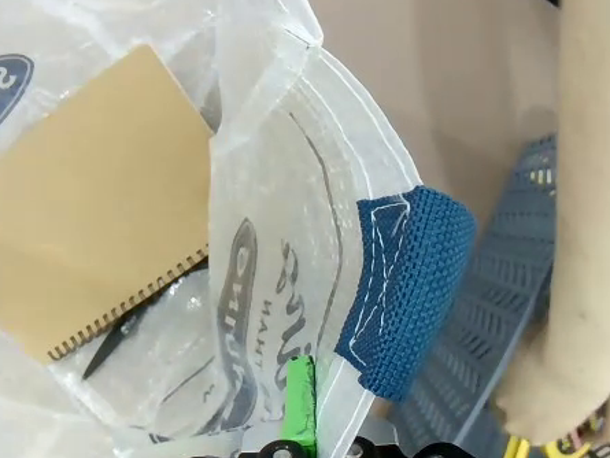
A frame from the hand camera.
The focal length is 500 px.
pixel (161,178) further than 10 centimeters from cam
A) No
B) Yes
B)

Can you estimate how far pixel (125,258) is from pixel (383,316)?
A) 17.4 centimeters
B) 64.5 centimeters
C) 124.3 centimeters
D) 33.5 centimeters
A)

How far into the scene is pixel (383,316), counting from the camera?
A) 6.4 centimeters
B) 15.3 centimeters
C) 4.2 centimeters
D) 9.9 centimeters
D)

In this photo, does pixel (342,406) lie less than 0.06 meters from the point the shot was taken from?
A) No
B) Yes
A)

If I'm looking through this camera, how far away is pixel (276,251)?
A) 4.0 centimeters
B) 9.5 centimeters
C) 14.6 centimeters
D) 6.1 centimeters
C)

